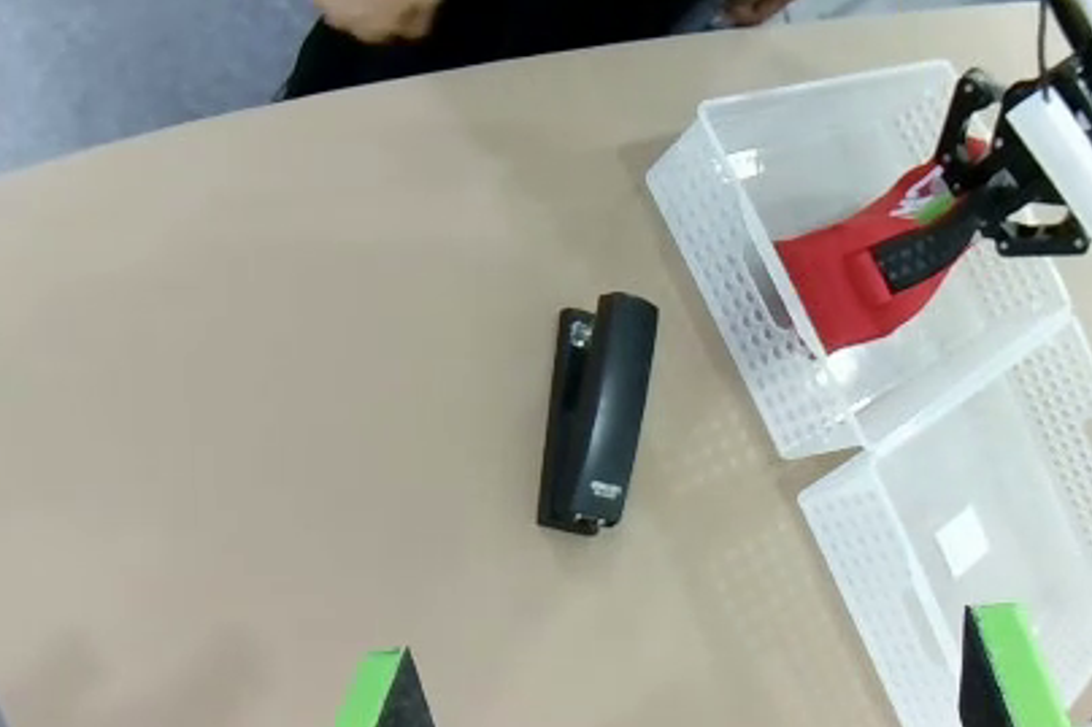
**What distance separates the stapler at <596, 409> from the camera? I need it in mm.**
462 millimeters

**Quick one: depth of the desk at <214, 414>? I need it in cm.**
40.9 centimeters

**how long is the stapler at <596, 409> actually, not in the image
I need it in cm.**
11.7 centimeters

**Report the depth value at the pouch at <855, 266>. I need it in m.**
0.518 meters

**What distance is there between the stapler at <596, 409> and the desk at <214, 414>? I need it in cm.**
17.6 centimeters

